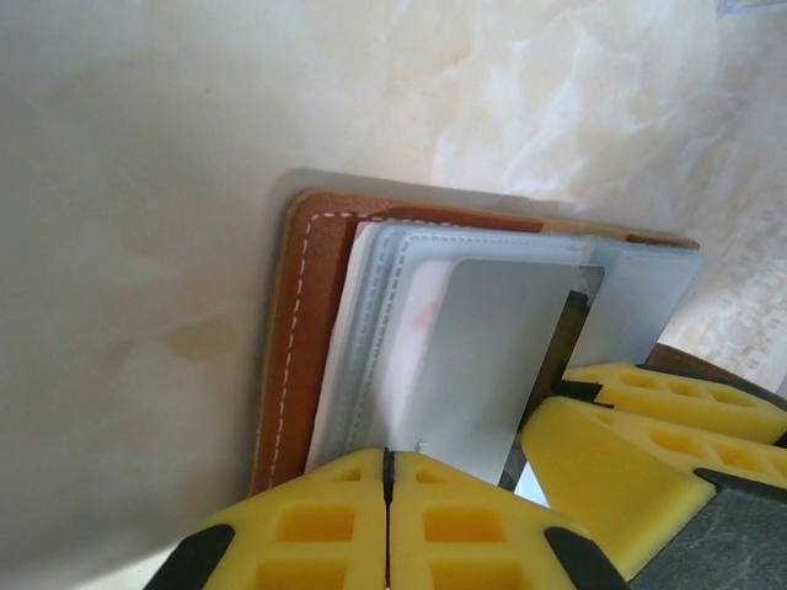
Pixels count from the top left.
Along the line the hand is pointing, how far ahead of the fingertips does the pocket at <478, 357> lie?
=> 1.3 centimetres
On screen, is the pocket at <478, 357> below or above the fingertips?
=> above
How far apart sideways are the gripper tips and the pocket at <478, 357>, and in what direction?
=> right 1.8 centimetres
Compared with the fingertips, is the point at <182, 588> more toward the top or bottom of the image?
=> bottom
